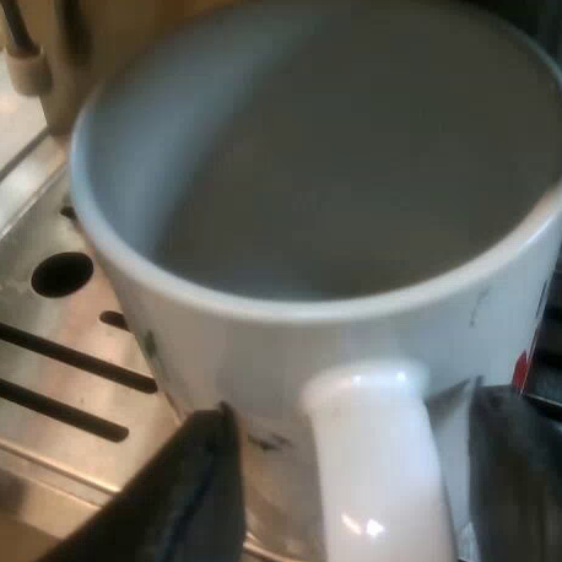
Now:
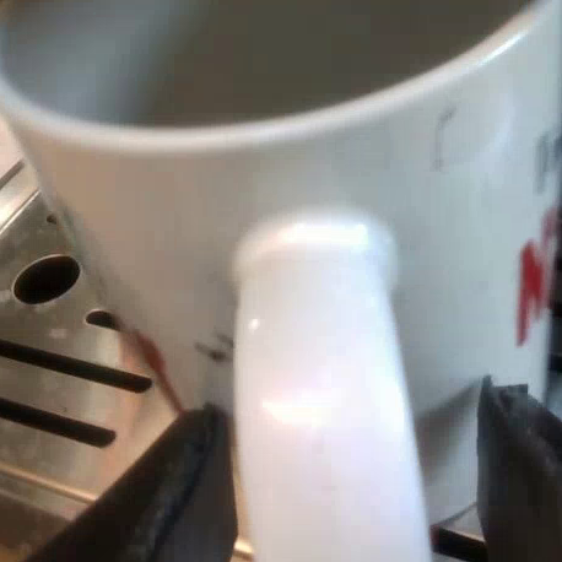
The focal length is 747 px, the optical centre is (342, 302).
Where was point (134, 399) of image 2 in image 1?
[144, 399]
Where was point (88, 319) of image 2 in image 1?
[102, 318]
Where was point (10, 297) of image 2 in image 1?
[27, 289]
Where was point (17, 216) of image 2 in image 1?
[32, 205]
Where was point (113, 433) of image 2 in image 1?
[126, 430]
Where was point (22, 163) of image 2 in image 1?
[33, 146]
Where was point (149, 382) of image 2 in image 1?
[153, 382]
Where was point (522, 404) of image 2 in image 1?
on the gripper
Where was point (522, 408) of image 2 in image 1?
on the gripper
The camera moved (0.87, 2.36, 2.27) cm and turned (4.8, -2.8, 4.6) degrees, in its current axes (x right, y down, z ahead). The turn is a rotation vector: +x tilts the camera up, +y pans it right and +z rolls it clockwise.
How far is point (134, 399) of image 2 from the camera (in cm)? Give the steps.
Match in image 1: (144, 399)
Lens distortion: small
With the camera's turn undone = (144, 399) rotated by (-4.8, 2.8, -4.6) degrees = (191, 476)
Disparity in y = 476 − 399 = 77 px
Pixels from centre = 476 − 302 = 174 px
Depth = (focal length × move down − pixels from centre × move ahead) / disparity = (747 × 2.36 − 174 × 2.27) / 77 = (1762.92 − 394.98) / 77 = 1367.94 / 77 = 17.8 cm
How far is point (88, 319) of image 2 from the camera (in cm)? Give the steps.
Match in image 1: (102, 318)
Lens distortion: small
With the camera's turn undone = (102, 318) rotated by (-4.8, 2.8, -4.6) degrees = (145, 398)
Disparity in y = 398 − 319 = 79 px
Pixels from centre = 398 − 302 = 96 px
Depth = (focal length × move down − pixels from centre × move ahead) / disparity = (747 × 2.36 − 96 × 2.27) / 79 = (1762.92 − 217.92) / 79 = 1545 / 79 = 19.6 cm
